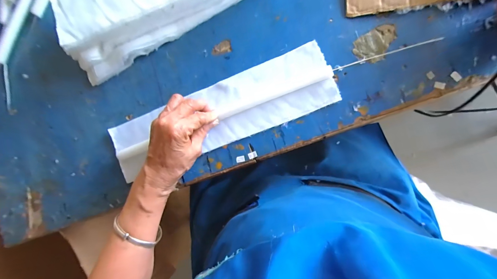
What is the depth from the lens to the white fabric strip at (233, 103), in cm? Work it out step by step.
Edge pixels: (116, 157), (331, 67)
Actual span across the view ≈ 34.2 cm
Apparent span = √((331 - 116)² + (157 - 67)²) = 233 px
Focal length ≈ 220 px
Depth = focal length · actual span / apparent span = 220 · 34.2 / 233 = 32.3 cm
